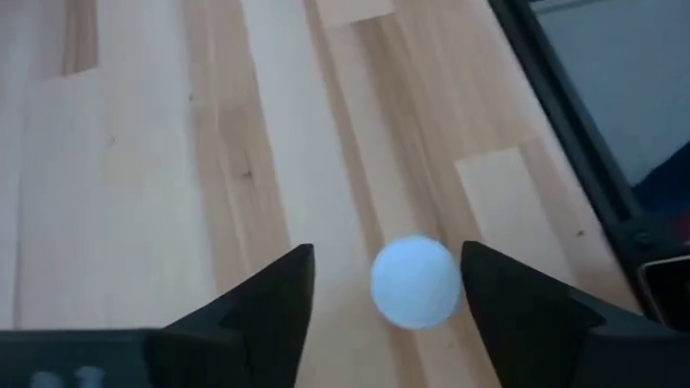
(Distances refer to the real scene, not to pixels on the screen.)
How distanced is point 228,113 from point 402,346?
0.15 meters

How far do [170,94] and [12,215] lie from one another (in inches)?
4.05

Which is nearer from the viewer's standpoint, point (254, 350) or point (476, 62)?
point (254, 350)

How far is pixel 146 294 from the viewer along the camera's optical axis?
0.17 meters

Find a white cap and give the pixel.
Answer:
[414,282]

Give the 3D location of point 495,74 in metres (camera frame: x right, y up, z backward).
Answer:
(0.084, 0.067, -0.200)

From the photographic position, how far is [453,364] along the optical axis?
0.15 meters

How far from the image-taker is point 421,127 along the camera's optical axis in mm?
191

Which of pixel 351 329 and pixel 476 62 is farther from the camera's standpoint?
pixel 476 62

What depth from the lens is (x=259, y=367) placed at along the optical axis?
0.06 meters

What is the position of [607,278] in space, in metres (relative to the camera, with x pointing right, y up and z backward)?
(0.118, -0.038, -0.159)

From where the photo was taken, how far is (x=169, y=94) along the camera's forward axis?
0.21 meters

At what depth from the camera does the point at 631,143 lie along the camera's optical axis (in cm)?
97.4

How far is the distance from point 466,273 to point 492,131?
4.37 inches

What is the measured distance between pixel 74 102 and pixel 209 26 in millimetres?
91

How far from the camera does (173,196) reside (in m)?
0.19

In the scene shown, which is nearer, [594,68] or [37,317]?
[37,317]

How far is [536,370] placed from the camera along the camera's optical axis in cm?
6.8
